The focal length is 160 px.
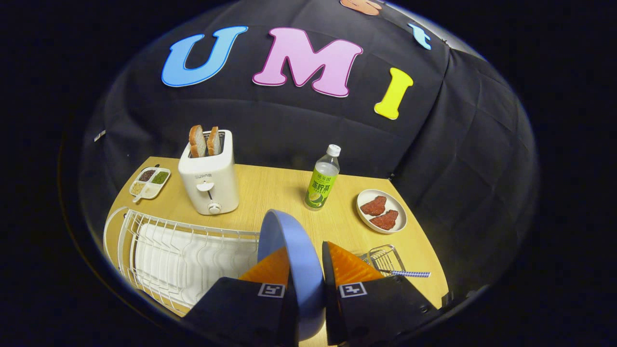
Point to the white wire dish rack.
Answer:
(178, 255)

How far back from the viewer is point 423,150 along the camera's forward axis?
758mm

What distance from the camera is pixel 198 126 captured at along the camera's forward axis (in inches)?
11.17

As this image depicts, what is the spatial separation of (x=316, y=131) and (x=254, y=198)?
35.5 cm

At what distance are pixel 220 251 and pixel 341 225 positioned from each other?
31.6 cm

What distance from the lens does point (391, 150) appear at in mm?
765

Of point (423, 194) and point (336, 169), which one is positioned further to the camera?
point (423, 194)

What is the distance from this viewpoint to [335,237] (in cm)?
37.6

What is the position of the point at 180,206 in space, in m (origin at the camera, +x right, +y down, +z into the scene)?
(-0.362, 0.084, 0.311)

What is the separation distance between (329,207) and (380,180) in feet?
1.147

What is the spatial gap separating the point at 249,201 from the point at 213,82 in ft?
1.509

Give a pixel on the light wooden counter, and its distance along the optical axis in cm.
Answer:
(270, 188), 47.7 cm

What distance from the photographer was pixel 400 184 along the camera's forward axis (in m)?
0.929

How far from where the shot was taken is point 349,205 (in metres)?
0.492

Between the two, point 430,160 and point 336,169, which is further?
point 430,160

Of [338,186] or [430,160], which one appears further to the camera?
[430,160]

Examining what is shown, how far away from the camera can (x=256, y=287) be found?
0.061m

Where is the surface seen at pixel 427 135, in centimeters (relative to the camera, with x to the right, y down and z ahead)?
(67.7, -29.9, 71.0)

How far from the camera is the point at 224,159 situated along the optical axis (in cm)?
27.9
